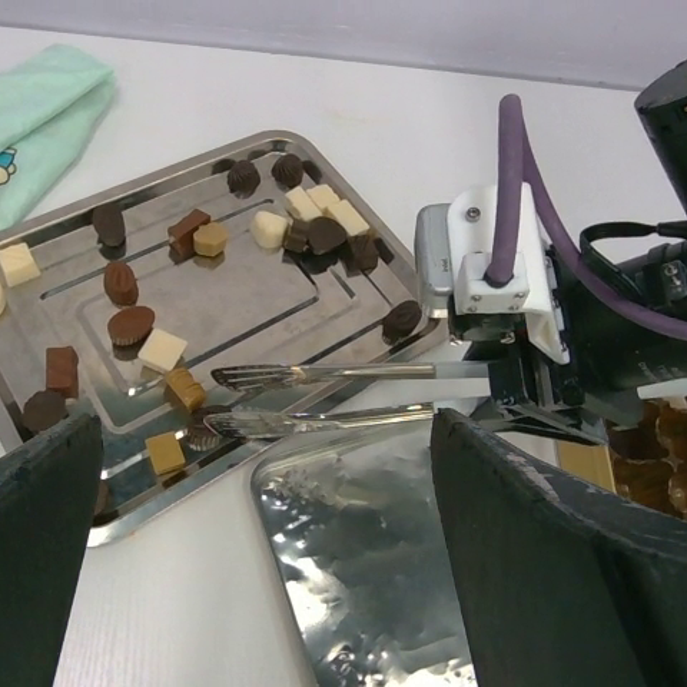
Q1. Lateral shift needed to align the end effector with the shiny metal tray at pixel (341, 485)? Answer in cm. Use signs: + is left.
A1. -5.0

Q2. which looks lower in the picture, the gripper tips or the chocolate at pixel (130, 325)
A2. the gripper tips

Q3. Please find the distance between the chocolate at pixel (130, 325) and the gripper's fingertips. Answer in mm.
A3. 320

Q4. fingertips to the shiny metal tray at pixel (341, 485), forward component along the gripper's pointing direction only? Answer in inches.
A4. 4.5

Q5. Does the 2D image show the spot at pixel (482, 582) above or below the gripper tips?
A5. below

